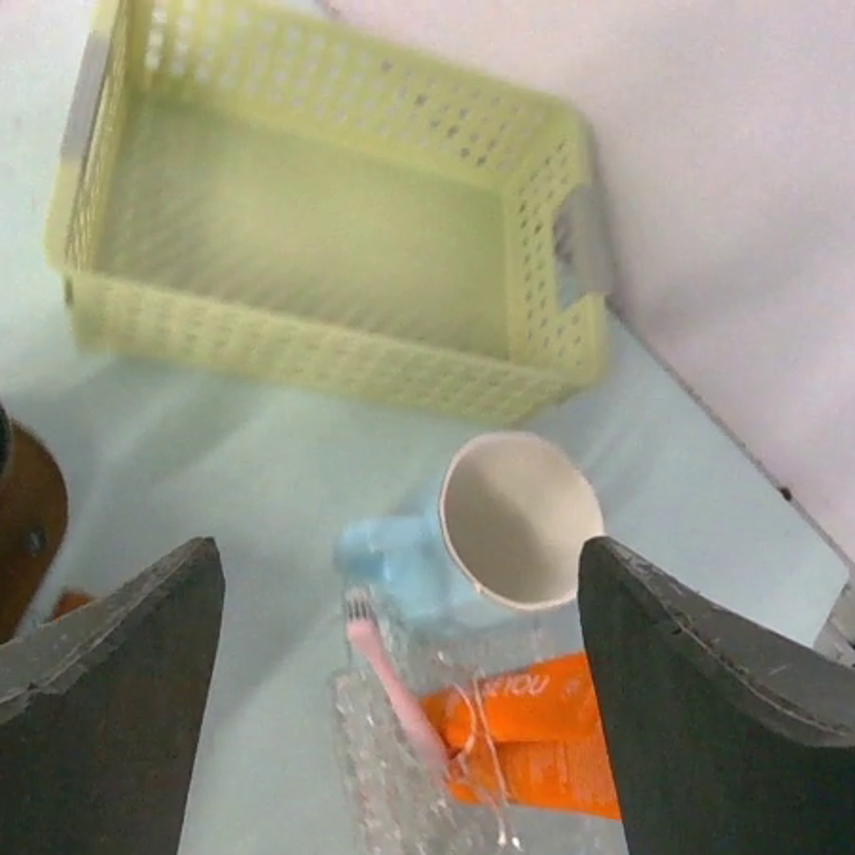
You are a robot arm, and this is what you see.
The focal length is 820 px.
Measured left/right from the fingertips, the blue mug @ (510,522) sits 5.5 centimeters right.
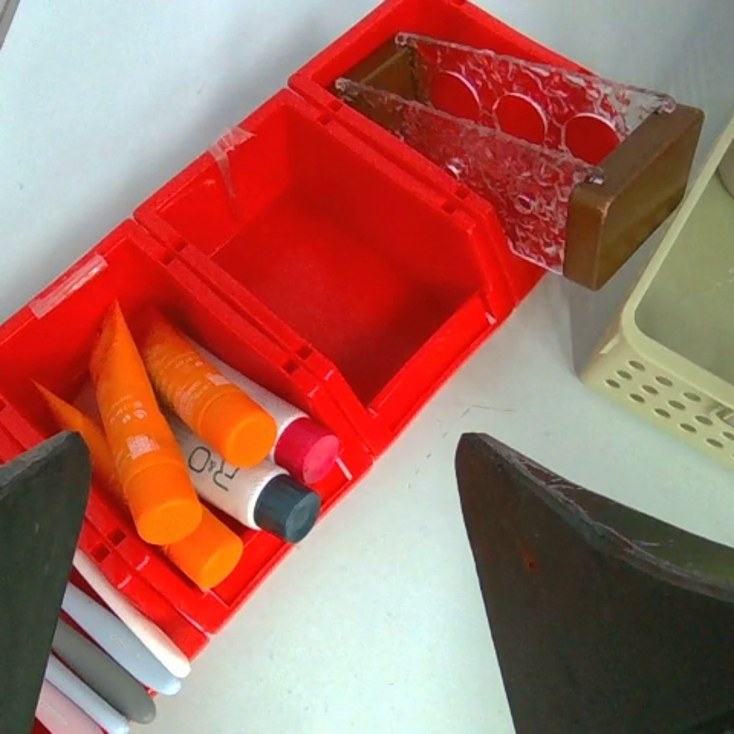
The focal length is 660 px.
Measured left/right from the fingertips, the white tube @ (236,477) sits 1.7 centimeters left.
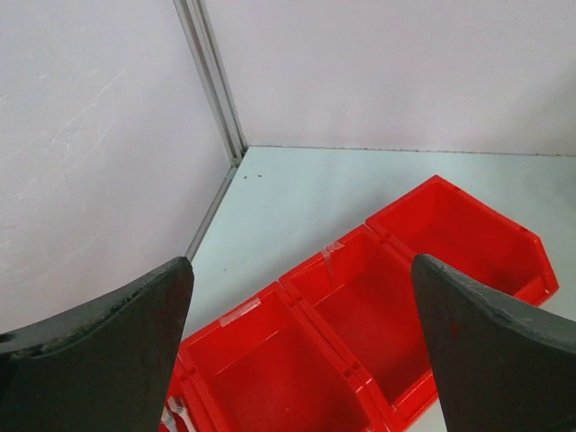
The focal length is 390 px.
Measured left/right from the fingertips, the red compartmented bin @ (388,315) sits 9.9 centimeters right.
